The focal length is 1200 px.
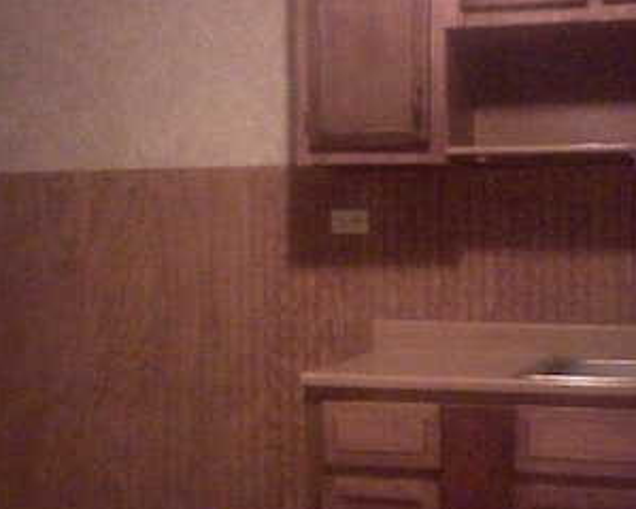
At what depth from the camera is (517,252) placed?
3.23 meters

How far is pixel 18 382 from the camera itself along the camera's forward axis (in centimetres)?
376

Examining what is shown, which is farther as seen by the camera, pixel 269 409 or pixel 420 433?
pixel 269 409

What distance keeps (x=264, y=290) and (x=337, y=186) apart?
0.38 meters

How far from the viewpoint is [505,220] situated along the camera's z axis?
324 cm

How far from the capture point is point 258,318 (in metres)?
3.51

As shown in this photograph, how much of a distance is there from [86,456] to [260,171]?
1.03 metres

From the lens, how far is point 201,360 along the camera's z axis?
3.56 metres

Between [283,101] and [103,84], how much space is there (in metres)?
0.59

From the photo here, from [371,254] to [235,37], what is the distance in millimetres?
768

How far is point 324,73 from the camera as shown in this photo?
3.06 meters

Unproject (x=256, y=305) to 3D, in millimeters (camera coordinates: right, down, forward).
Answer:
(-180, 149, 3507)

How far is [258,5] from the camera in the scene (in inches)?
138

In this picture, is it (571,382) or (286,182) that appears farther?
(286,182)

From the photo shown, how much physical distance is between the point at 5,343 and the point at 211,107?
100 cm

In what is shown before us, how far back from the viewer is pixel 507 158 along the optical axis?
307cm

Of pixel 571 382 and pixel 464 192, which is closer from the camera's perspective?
pixel 571 382

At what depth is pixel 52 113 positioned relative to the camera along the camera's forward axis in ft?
12.3

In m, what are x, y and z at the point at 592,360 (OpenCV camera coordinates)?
(0.71, 0.28, 3.07)

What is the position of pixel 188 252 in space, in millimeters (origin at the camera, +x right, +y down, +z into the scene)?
(-385, -6, 3573)
